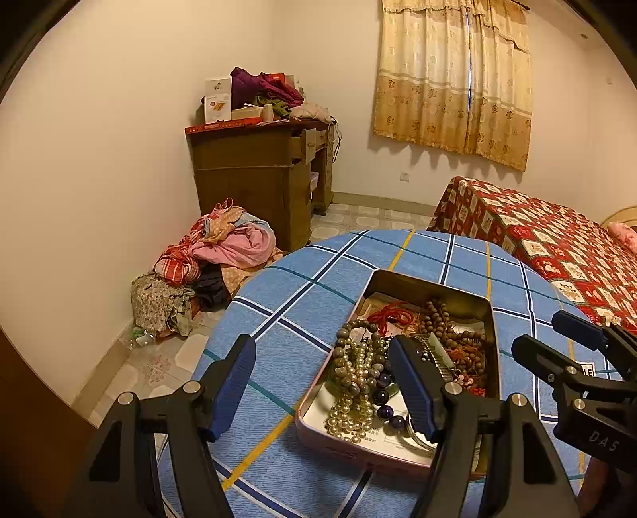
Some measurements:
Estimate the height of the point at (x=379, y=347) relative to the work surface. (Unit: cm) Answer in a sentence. Relative to the work surface, the height of the point at (x=379, y=347) is 2.4 cm.
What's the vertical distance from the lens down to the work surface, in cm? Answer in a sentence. The lens's height over the work surface is 19.3 cm.
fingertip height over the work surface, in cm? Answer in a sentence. The tool tip's height over the work surface is 8.7 cm.
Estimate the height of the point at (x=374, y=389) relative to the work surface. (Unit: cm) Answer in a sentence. Relative to the work surface, the height of the point at (x=374, y=389) is 1.9 cm.
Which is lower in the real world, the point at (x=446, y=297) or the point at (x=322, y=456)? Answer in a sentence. The one that's lower is the point at (x=322, y=456).
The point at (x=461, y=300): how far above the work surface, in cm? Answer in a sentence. Relative to the work surface, the height of the point at (x=461, y=300) is 3.0 cm.
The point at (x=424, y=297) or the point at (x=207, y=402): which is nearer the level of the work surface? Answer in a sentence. The one that's lower is the point at (x=424, y=297).
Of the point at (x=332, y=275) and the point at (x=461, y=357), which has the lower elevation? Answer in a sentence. The one that's lower is the point at (x=332, y=275).
